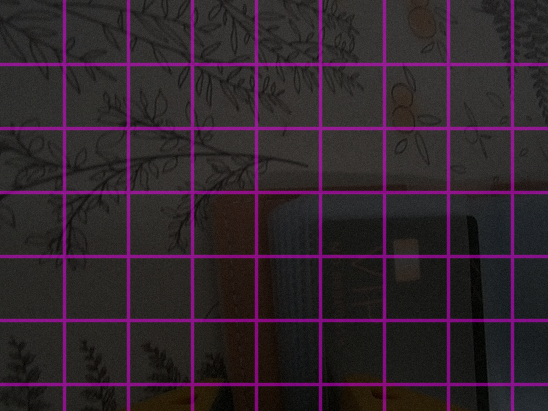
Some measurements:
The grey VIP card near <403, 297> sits 39 mm from the gripper's fingertips.
